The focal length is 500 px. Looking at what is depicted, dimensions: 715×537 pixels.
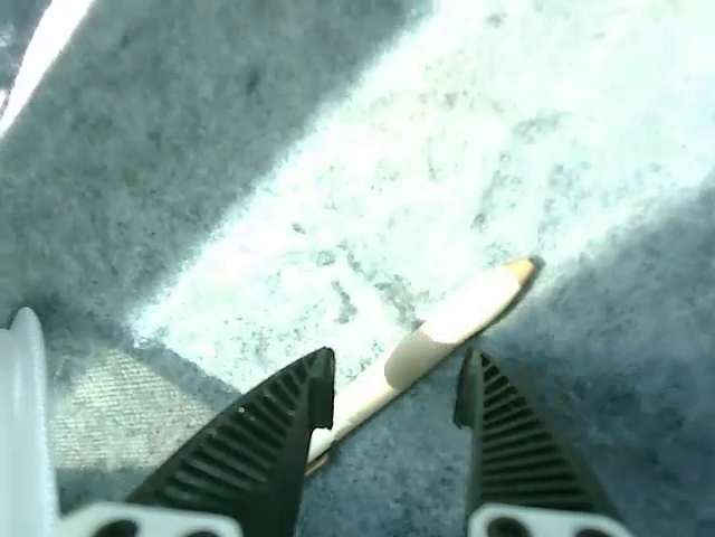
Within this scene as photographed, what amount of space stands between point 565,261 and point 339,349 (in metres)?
0.07

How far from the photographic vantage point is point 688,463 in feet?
0.45

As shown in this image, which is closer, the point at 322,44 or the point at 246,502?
the point at 246,502

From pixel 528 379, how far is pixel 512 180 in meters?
0.06

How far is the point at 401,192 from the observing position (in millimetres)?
133

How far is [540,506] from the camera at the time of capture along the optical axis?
78 mm

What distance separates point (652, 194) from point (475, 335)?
56 mm

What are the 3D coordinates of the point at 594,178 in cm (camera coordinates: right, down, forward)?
(5.4, -2.2, 12.2)

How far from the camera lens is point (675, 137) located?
116 mm

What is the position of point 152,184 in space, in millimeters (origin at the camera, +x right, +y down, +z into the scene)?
(-64, -25, 149)

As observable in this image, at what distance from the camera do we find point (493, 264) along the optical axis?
13.3 centimetres

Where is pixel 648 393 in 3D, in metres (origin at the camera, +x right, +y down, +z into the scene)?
(0.073, 0.033, 0.133)

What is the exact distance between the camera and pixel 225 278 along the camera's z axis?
153 millimetres

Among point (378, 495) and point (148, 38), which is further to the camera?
point (378, 495)

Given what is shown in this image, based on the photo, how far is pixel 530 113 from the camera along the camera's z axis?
4.76 inches

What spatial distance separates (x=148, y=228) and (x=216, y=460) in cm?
9.0

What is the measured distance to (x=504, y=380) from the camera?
113 millimetres

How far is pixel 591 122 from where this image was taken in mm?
119

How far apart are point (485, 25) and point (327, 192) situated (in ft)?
0.18

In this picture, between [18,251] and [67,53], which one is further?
[18,251]

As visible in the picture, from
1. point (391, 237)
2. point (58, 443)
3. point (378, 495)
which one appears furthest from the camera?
point (58, 443)

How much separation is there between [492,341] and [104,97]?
0.427 feet

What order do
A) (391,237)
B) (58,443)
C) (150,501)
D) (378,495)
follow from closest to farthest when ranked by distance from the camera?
(150,501)
(391,237)
(378,495)
(58,443)
